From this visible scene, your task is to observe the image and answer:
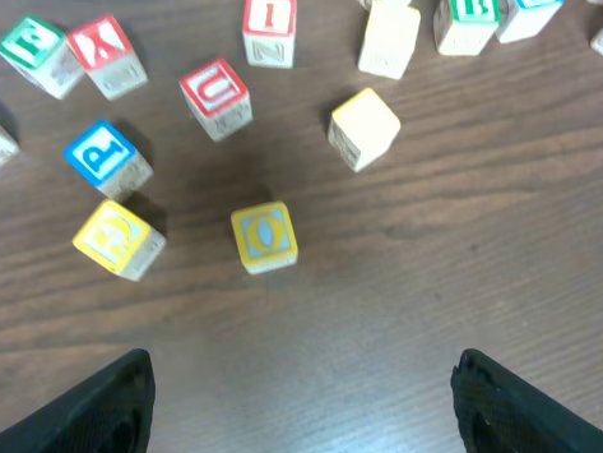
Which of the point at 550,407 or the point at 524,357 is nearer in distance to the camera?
the point at 550,407

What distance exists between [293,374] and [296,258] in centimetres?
6.4

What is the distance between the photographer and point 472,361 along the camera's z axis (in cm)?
8.6

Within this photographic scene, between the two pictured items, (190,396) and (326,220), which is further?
(326,220)

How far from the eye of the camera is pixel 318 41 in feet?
0.926

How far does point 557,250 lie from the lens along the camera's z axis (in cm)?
25.3

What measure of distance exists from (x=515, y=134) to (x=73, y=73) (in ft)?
0.942

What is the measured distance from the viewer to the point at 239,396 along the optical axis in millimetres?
226

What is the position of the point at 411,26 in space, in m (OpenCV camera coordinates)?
(0.067, -0.122, 0.252)

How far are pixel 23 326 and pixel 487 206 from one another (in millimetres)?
282

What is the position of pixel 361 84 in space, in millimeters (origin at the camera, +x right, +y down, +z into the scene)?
(40, -94, 275)

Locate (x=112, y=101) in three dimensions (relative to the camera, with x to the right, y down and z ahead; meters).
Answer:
(-0.121, -0.080, 0.265)

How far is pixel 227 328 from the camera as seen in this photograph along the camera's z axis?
0.768 ft

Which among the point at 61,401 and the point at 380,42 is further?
the point at 380,42

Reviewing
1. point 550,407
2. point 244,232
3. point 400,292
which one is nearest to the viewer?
point 550,407

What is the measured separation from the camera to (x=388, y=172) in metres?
0.261

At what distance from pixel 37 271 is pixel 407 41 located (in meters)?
0.257

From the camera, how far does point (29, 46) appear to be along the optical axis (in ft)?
0.784

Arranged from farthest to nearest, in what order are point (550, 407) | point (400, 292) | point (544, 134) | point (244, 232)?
point (544, 134) > point (400, 292) > point (244, 232) > point (550, 407)

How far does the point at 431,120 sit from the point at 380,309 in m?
0.127

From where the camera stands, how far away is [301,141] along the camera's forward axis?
26.4 centimetres

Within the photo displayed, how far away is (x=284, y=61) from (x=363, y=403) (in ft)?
0.702

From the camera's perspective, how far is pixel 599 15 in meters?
0.297
